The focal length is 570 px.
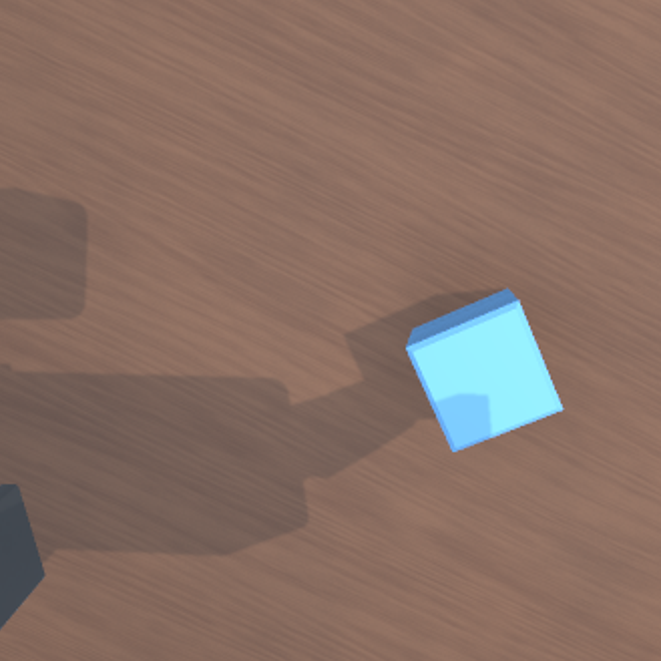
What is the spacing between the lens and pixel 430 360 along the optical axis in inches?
5.19

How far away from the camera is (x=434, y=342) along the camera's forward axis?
0.131m

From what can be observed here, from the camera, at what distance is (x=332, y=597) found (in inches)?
7.13

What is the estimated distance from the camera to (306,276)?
0.164 m

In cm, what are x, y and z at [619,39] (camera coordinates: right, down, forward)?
(7.3, -7.3, 13.6)

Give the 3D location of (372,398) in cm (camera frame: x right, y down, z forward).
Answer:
(1.3, 2.0, 16.6)

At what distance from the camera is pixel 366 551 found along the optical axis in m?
0.176

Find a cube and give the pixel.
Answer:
[483,370]

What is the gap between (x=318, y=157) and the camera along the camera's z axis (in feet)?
0.517

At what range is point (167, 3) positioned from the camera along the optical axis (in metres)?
0.159

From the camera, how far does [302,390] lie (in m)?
0.171
